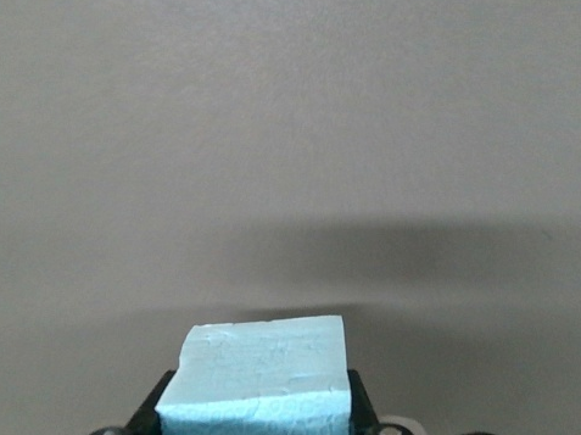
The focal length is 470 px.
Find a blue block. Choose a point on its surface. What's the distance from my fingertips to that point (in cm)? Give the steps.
Where the fingertips would meet: at (262, 414), depth: about 16.4 cm
Blue block: at (255, 406), depth: about 13.0 cm
Ahead = object depth - fingertip depth = 13.0 - 16.4 = -3.4 cm
Right of the fingertips: about 0.0 cm
Down from the fingertips: about -1.5 cm
Straight-line distance = sqrt(ahead^2 + right^2 + down^2) = sqrt((-3.4)^2 + 0.0^2 + (-1.5)^2) = 3.7 cm
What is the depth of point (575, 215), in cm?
22.2
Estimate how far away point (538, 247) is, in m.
0.23
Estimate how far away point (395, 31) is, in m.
0.21
